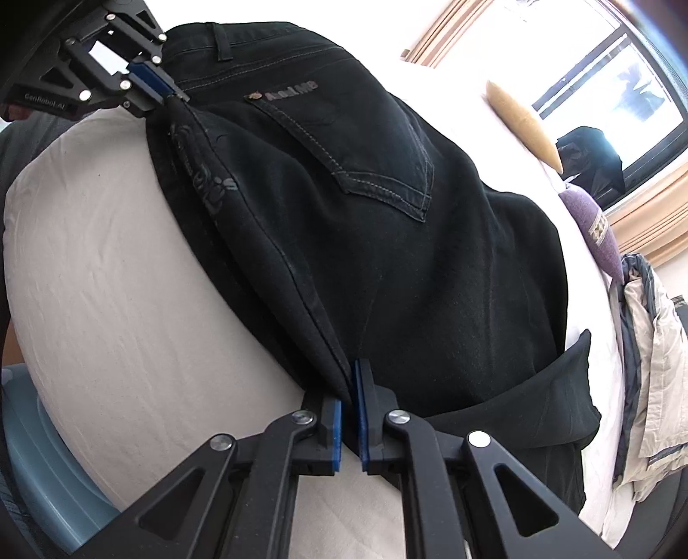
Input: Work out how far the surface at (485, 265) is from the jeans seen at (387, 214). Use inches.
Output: about 3 in
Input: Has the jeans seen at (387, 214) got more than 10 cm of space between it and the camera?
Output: yes
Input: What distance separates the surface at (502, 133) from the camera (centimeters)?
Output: about 57 cm
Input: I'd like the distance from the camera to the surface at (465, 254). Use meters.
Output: about 0.15 m
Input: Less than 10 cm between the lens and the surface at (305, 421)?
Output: yes
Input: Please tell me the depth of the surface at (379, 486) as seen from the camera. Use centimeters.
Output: about 12 cm
